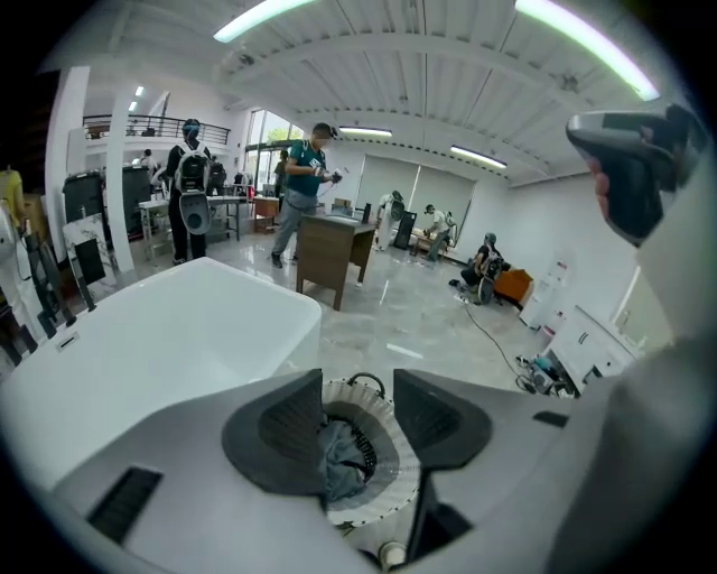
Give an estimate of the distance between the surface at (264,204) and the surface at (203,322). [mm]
3521 millimetres
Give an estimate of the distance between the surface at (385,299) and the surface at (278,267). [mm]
1500 millimetres
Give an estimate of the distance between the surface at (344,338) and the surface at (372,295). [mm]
808 millimetres
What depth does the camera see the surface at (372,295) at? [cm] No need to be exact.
199 centimetres
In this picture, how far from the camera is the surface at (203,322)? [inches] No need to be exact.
27 inches
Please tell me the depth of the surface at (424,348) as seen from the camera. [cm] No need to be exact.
135 centimetres
